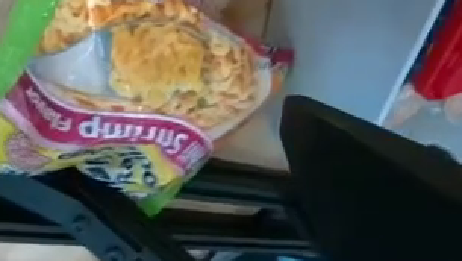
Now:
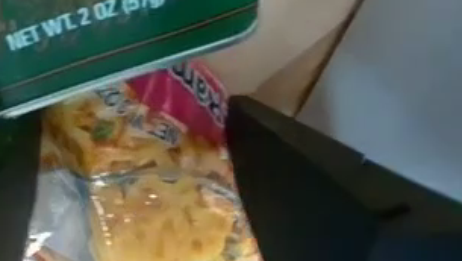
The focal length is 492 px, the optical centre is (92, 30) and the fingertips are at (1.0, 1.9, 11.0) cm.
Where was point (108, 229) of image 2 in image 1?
[124, 58]
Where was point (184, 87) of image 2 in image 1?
out of view
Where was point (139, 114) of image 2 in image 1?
out of view
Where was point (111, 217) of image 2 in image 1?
[125, 50]
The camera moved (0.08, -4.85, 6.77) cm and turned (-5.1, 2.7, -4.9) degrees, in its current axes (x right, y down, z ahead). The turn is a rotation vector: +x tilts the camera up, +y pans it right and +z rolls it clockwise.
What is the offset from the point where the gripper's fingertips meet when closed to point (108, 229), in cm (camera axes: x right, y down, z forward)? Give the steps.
Same point in image 1: (124, 58)
Lens distortion: small
With the camera's turn undone = (124, 58) rotated by (5.1, -2.7, 4.9) degrees = (100, 16)
Parallax in y = 16 - 229 = -213 px
Pixels from centre = 16 - 30 = -14 px
Depth = (focal length * move down - pixels from centre * move ahead) / parallax = (492 * (-4.85) - (-14) * 6.77) / (-213) = (-2386.2 - (-94.78)) / (-213) = -2291.42 / (-213) = 10.8 cm
Right of the camera = (x - centre x) * depth / focal length = (108 - 92) * 10.8 / 492 = 0.4 cm
Down from the camera = (y - centre y) * depth / focal length = (229 - 30) * 10.8 / 492 = 4.4 cm
Offset = (right, down, depth) - fingertips = (0.4, 4.4, 10.8) - (1.0, 1.9, 11.0) = (-0.6, 2.5, -0.2) cm
If I closed now, would that point be between the fingertips? no
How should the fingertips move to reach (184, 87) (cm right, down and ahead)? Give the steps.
Same point in image 1: out of view, so can't triangulate
Depth ≈ 10.7 cm
Right of the camera = (x - centre x) * depth / focal length = (184 - 92) * 10.7 / 492 = 2.0 cm
Down from the camera = (y - centre y) * depth / focal length = (87 - 30) * 10.7 / 492 = 1.2 cm
Offset = (right, down, depth) - fingertips = (2.0, 1.2, 10.7) - (1.0, 1.9, 11.0) = (1.0, -0.7, -0.3) cm
If I closed now, would that point be between the fingertips? yes
